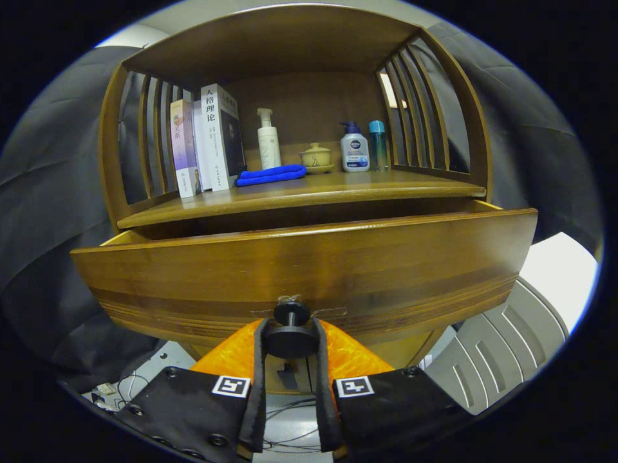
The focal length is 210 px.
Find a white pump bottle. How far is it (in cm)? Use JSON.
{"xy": [268, 139], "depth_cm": 39.9}
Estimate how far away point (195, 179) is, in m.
0.364
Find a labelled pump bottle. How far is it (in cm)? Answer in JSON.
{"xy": [355, 149], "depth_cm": 41.3}
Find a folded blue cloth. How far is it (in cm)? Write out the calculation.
Location: (271, 175)
Edges: (236, 179), (306, 170)
Size in the image = √((306 − 236)² + (179 − 170)²) = 71 px
True size ≈ 13.3 cm
Depth = focal length × true size / size in the image = 210 × 13.3 / 71 = 39.3 cm
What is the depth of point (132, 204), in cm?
26.6
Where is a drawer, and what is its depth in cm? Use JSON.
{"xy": [303, 269], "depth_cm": 13.6}
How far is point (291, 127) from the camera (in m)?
0.477
